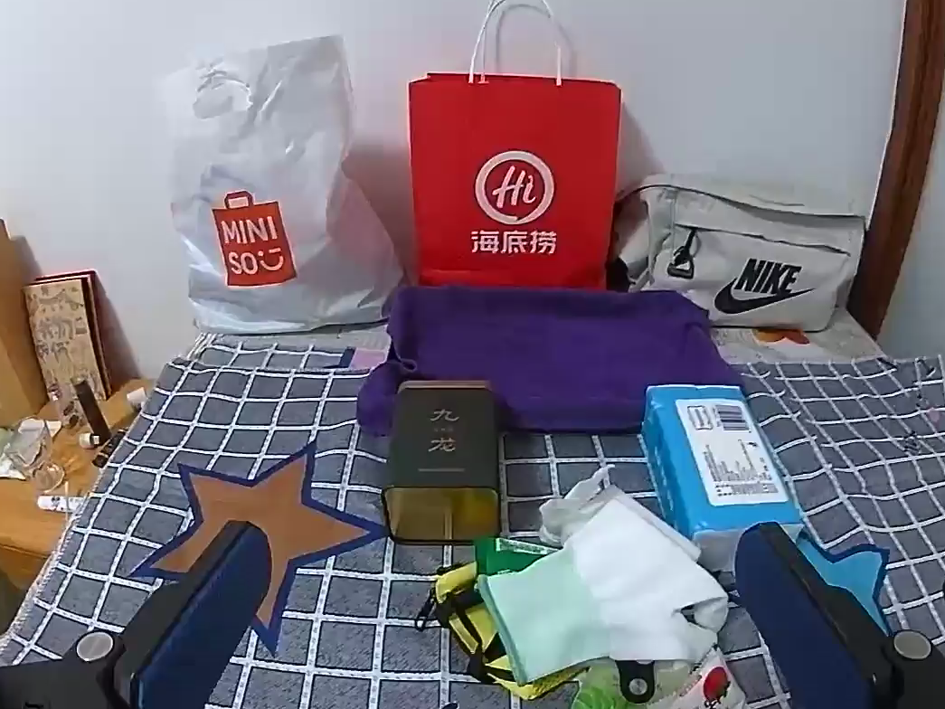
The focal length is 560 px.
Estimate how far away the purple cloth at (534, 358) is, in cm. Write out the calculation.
Actual span ≈ 34.1 cm
Endpoints: (387, 360), (720, 357)
Apparent span = √((720 − 387)² + (360 − 357)²) = 333 px
Distance from the camera = focal length × actual span ÷ apparent span = 560 × 34.1 ÷ 333 = 57.3 cm
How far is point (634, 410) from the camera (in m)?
0.481
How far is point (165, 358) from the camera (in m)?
0.813
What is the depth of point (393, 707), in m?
0.281
